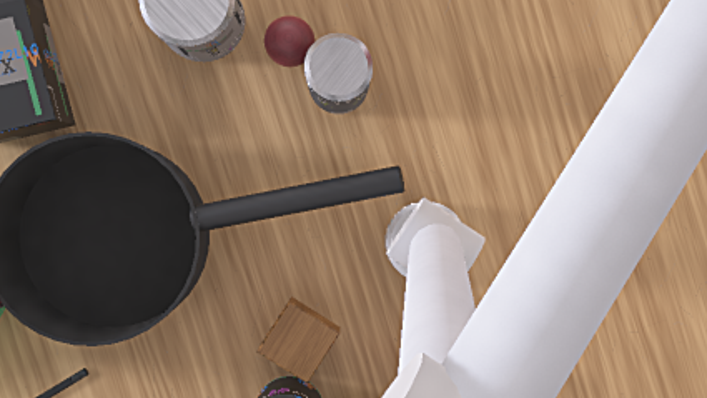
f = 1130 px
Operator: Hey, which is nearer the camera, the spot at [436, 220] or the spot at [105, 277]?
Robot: The spot at [436, 220].
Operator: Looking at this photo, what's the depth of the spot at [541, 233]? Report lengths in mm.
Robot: 397 millimeters.
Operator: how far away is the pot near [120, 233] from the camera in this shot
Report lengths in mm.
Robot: 1010 millimeters.
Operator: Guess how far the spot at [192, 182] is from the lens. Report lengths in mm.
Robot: 1013 millimeters.
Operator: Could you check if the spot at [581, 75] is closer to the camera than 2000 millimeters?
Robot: Yes.
